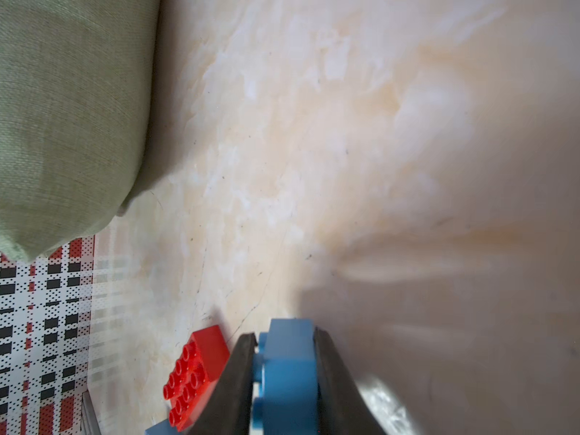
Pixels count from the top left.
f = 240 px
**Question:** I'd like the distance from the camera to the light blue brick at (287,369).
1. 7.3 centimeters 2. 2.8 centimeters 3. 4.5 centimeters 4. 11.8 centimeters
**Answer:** 1. 7.3 centimeters

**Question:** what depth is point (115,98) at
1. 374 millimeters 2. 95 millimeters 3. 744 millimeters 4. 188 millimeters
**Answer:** 4. 188 millimeters

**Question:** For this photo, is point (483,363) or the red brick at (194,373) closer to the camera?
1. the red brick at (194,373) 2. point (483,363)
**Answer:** 2. point (483,363)

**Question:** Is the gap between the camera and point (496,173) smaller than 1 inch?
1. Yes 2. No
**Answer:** 2. No

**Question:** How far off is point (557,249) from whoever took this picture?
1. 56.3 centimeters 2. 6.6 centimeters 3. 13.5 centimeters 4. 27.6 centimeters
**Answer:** 2. 6.6 centimeters

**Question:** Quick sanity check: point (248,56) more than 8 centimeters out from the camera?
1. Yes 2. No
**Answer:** 1. Yes

